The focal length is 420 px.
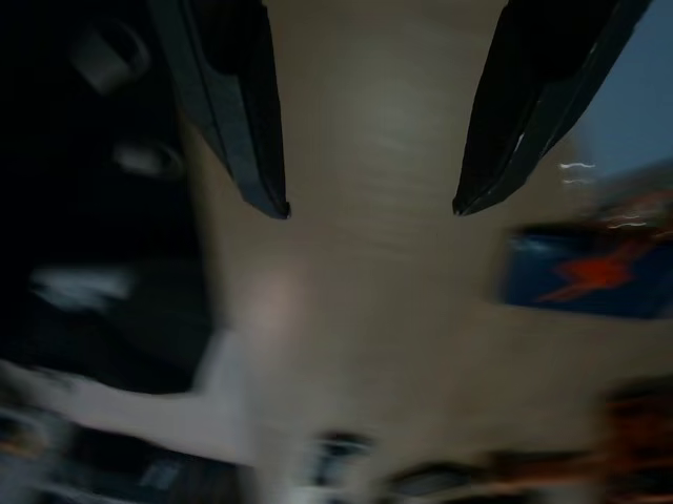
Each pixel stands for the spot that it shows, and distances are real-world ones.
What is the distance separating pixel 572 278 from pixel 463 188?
0.184 metres

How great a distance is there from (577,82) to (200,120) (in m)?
0.063

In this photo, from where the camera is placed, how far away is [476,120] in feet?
0.303

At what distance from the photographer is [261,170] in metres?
0.078

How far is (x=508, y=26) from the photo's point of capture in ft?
0.240

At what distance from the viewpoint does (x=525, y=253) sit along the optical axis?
0.240 metres

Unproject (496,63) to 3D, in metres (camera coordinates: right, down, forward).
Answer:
(0.031, -0.038, 0.081)

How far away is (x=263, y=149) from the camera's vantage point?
0.078 m

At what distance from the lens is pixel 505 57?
0.077 m

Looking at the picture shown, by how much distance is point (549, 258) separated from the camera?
0.237 m

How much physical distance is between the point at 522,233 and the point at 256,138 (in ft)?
0.668

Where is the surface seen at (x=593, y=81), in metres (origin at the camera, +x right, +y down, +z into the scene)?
(0.041, -0.029, 0.067)

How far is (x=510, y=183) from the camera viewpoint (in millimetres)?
84

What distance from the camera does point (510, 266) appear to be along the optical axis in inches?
9.93

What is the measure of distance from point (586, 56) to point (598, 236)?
0.195m

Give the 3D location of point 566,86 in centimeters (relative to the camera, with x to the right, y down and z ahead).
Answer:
(3.7, -2.8, 6.7)
